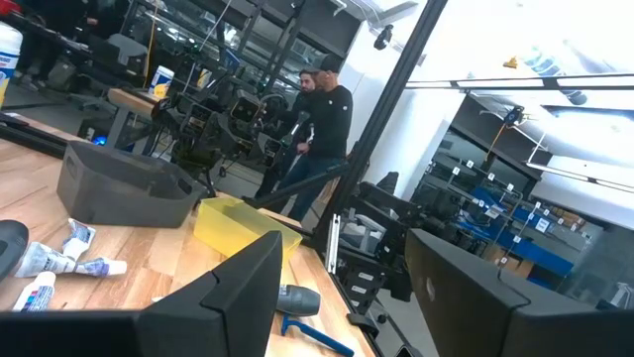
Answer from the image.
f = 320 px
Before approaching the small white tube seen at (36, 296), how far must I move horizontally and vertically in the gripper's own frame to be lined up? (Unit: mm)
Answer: left by 277 and down by 148
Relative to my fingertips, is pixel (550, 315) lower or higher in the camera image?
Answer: lower
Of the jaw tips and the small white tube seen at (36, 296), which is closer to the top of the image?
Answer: the jaw tips
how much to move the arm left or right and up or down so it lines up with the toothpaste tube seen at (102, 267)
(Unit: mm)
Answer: left by 268 and down by 169
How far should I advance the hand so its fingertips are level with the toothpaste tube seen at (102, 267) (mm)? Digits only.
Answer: 223
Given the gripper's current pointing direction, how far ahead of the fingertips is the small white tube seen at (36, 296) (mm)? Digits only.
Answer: 146
